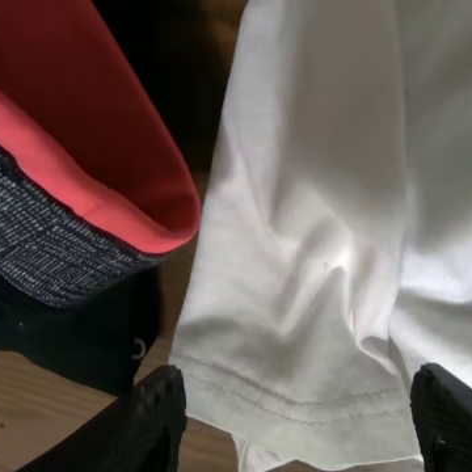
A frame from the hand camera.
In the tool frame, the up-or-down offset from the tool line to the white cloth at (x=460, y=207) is 2.5 centimeters up.
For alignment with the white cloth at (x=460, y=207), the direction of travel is right.
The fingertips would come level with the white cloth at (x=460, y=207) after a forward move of 4.6 centimeters.
